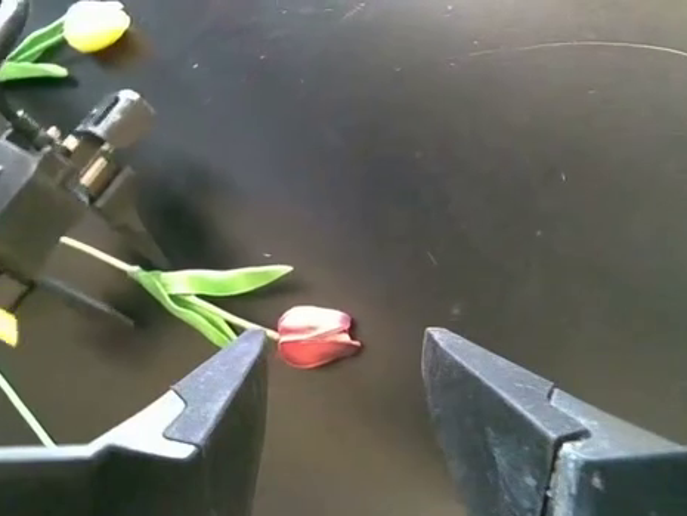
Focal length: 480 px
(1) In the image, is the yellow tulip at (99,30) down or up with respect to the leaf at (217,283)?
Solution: Up.
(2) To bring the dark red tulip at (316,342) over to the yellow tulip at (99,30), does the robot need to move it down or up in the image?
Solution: Up.
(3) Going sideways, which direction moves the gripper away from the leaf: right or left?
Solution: Right.
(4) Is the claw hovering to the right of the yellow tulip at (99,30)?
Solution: Yes.
